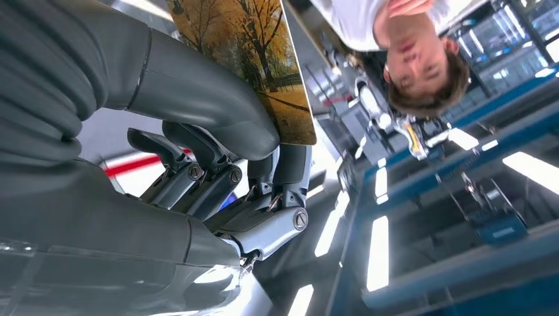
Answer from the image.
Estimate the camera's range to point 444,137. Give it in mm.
1955 mm
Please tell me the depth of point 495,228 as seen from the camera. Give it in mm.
1761 mm
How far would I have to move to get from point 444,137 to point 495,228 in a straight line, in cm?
65.2 cm
